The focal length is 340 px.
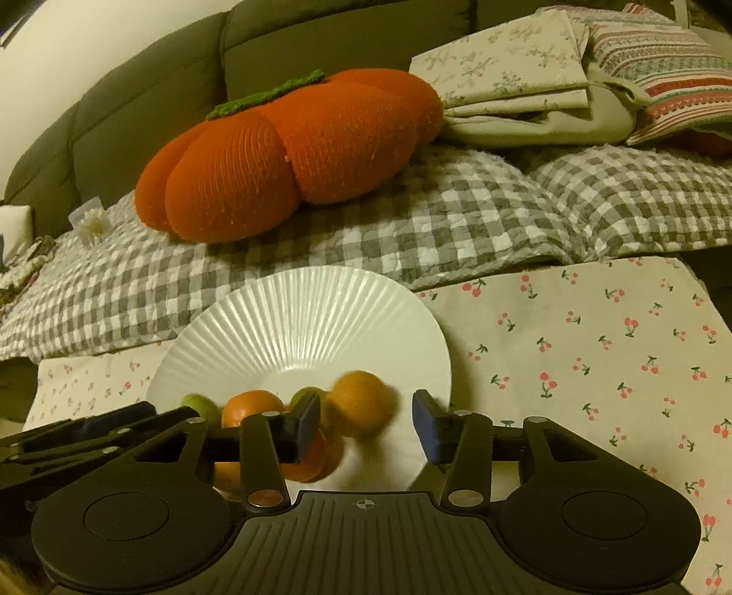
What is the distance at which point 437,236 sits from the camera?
272 millimetres

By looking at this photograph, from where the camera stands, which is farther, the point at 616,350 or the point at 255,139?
the point at 255,139

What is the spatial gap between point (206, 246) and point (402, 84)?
0.837 feet

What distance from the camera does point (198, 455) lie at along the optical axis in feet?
0.223

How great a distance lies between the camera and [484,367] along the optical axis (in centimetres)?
21.8

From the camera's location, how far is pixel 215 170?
0.241 m

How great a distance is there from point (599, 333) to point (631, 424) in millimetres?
73

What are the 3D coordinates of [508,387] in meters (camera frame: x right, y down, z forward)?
(0.090, 0.045, 0.203)

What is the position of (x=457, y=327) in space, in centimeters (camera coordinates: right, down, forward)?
(6.4, 0.8, 24.0)

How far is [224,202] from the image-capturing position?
247 millimetres

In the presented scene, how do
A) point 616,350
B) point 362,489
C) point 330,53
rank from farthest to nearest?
point 330,53, point 616,350, point 362,489

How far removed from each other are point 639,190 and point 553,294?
0.583ft

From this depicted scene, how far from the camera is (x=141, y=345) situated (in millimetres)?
311

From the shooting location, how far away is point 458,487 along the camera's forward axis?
2.41 inches

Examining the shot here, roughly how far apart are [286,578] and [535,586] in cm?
3.6

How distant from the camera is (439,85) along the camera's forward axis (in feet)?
1.336

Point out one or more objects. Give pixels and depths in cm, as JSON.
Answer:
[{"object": "orange pumpkin cushion", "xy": [293, 150], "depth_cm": 24.2}]

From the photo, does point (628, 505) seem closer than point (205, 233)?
Yes
